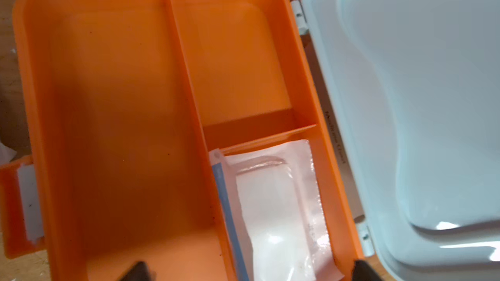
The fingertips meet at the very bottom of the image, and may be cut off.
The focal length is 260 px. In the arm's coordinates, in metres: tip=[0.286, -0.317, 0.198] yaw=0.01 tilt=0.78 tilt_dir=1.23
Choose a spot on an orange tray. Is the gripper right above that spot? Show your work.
Orange tray: at (116, 126)
Spot straight below the gripper: (214, 244)
Offset right in the image ≈ -0.061 m
Offset up in the image ≈ 0.065 m
Image right, in the arm's axes = (cos(yaw), sin(yaw)) = (cos(0.01), sin(0.01)) = (1.000, 0.010)
Image up, in the arm's axes = (-sin(yaw), cos(yaw)) = (-0.010, 1.000)
Move = offset right × image right + offset up × image up = -0.061 × (1.000, 0.010) + 0.065 × (-0.010, 1.000) = (-0.062, 0.064) m
Target = tip + move = (0.286, -0.317) + (-0.062, 0.064) = (0.224, -0.253) m
Distance to move = √((-0.062)² + 0.064²) = 0.089 m
Lined up (within 0.02 m)? 0.089 ≥ 0.02, so no
